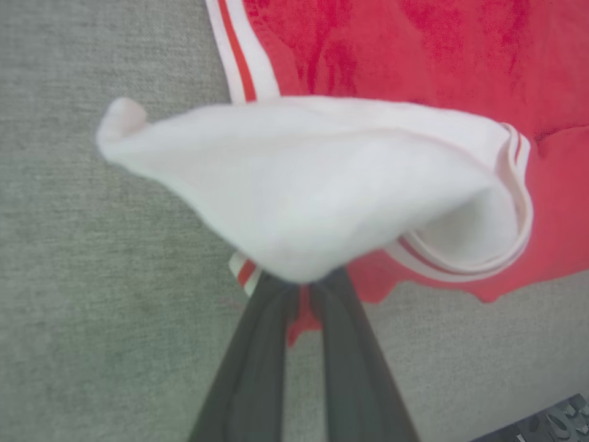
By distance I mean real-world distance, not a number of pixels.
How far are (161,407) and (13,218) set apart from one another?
81 millimetres

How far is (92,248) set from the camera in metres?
0.103

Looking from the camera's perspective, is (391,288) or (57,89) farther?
(391,288)

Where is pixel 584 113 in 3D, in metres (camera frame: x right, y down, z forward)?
(0.170, -0.063, 0.157)

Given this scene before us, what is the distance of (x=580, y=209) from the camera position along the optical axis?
0.481 ft

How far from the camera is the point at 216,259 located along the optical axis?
0.112 metres

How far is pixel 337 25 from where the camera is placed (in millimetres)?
116

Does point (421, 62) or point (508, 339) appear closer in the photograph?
point (421, 62)

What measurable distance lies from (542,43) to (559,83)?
25 mm

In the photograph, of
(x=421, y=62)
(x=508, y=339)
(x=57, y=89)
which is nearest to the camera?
(x=57, y=89)

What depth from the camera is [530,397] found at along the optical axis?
0.171m

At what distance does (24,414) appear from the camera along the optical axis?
3.95 inches

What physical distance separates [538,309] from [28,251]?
0.761 ft

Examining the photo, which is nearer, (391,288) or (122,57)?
(122,57)

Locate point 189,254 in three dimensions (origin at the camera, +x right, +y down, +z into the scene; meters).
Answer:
(-0.037, 0.012, 0.110)

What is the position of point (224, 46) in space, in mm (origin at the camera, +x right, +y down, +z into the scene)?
(-26, -64, 109)

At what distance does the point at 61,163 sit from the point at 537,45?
0.222 metres

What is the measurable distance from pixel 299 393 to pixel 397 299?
2.28 inches

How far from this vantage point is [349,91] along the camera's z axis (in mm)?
118

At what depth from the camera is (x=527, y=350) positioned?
0.522 ft

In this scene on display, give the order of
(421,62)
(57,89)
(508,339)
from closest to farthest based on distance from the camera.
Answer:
(57,89), (421,62), (508,339)

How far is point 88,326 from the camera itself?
10.3cm
